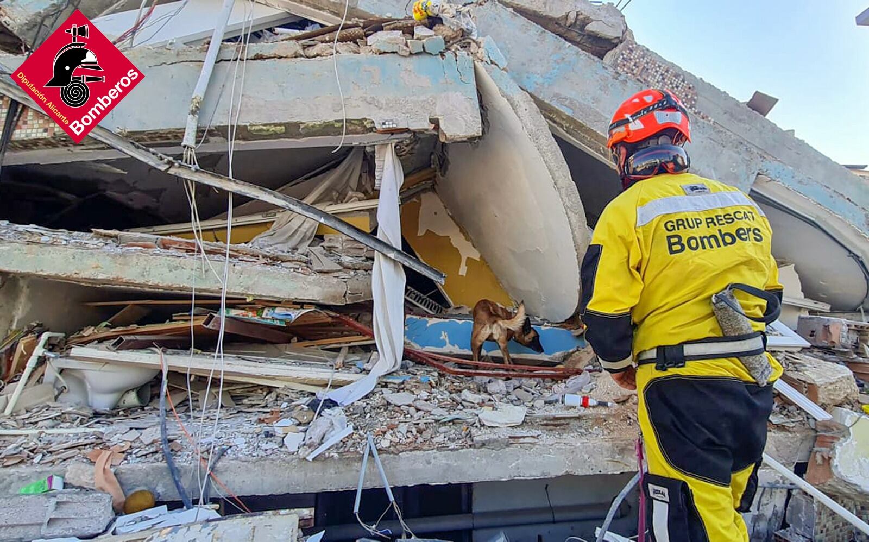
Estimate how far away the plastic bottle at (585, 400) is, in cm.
307.2
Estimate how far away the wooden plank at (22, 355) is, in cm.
352.9
